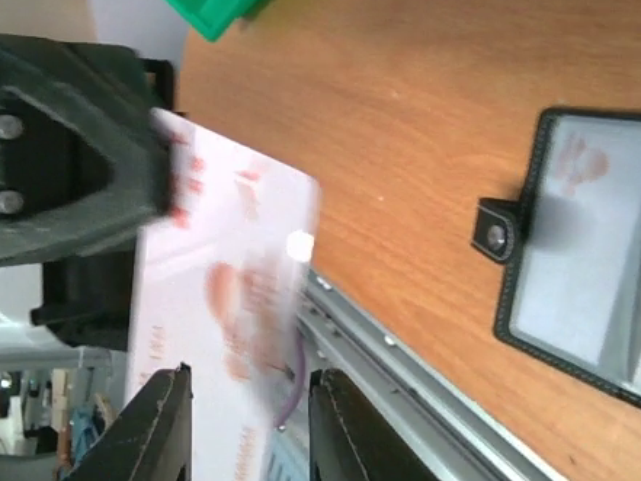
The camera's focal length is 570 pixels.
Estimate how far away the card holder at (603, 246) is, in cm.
21.9
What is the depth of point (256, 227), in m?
0.098
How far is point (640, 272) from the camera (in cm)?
20.0
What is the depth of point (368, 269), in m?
0.341
